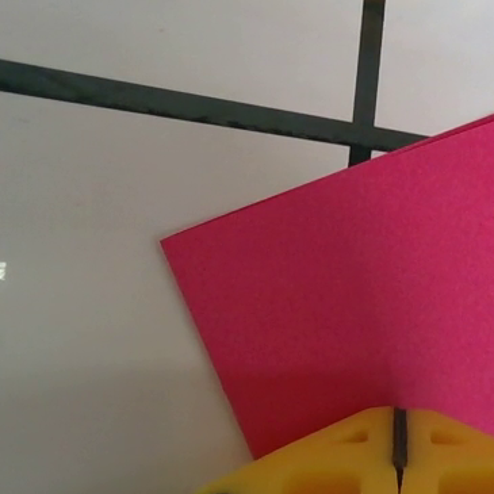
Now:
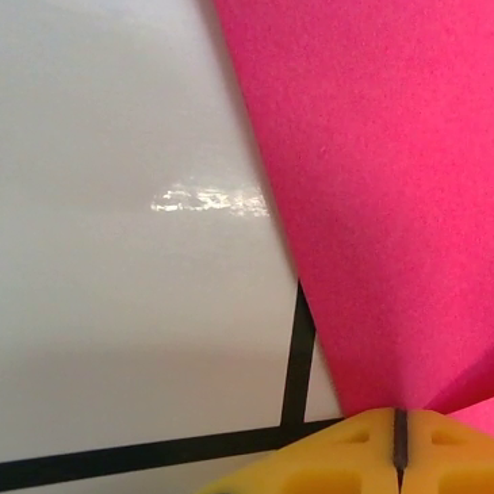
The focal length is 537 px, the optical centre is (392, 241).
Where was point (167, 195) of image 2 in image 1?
out of view
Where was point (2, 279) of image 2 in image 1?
out of view
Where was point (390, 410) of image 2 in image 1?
on the gripper
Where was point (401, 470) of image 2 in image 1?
on the gripper
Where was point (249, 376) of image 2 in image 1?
out of view
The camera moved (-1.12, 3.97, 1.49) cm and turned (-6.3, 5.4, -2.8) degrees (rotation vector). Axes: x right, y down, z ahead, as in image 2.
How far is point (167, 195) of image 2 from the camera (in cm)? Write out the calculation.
In image 1: out of view, so can't triangulate
Estimated depth ≈ 6.8 cm
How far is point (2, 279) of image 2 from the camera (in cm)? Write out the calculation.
In image 1: out of view, so can't triangulate
Estimated depth ≈ 6.1 cm
